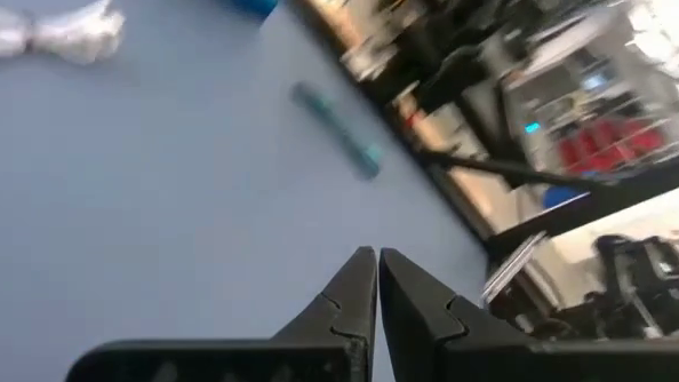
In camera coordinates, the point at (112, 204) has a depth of 11.1 inches.
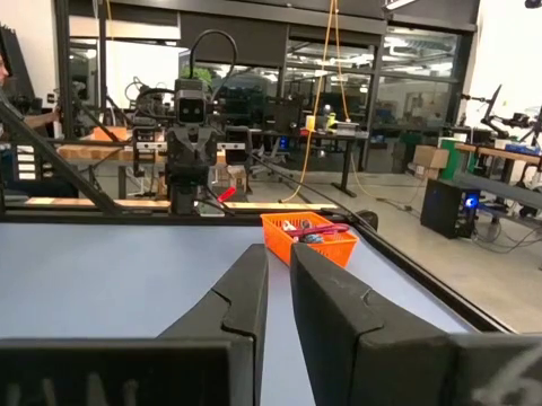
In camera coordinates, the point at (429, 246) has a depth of 125.3 inches.
